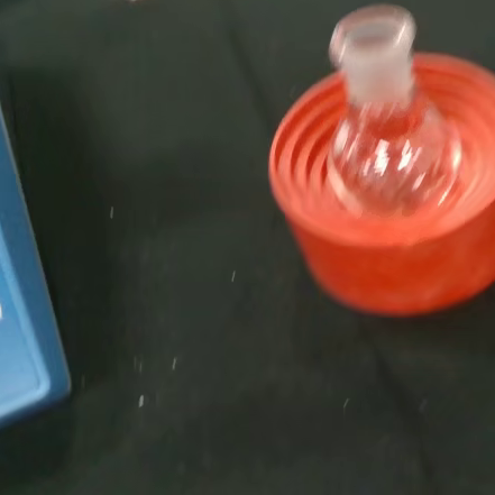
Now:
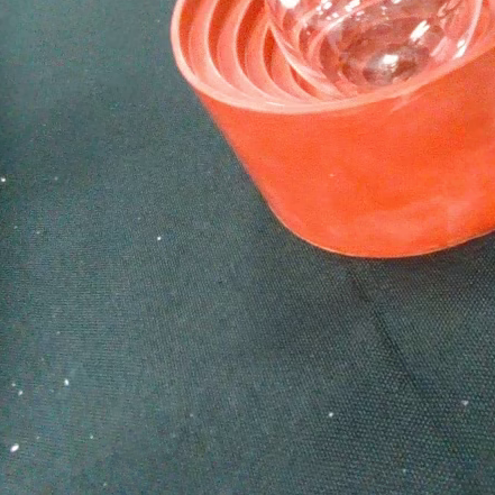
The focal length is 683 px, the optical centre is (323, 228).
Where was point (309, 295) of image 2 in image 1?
[334, 329]
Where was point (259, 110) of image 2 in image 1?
[330, 230]
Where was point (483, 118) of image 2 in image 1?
[452, 250]
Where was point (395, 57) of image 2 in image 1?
[405, 196]
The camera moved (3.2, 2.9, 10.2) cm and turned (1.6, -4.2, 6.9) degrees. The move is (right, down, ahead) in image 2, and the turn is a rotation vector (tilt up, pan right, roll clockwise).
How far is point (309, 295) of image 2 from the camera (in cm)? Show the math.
Same point in image 1: (334, 329)
Lens distortion: small
With the camera's turn undone = (334, 329) rotated by (-1.6, 4.2, -6.9) degrees = (398, 344)
Disparity in x = 398 - 309 = 89 px
Pixels from centre = 398 - 323 = 75 px
Depth = (focal length * move right - pixels from centre * move ahead) / disparity = (683 * 3.2 - 75 * 10.2) / 89 = (2185.6 - 765) / 89 = 1420.6 / 89 = 16.0 cm
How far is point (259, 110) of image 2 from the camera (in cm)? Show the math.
Same point in image 1: (330, 230)
Lens distortion: small
With the camera's turn undone = (330, 230) rotated by (-1.6, 4.2, -6.9) degrees = (381, 245)
Disparity in y = 245 - 110 = 135 px
Pixels from centre = 245 - 228 = 17 px
Depth = (focal length * move down - pixels from centre * move ahead) / disparity = (683 * 2.9 - 17 * 10.2) / 135 = (1980.7 - 173.4) / 135 = 1807.3 / 135 = 13.4 cm
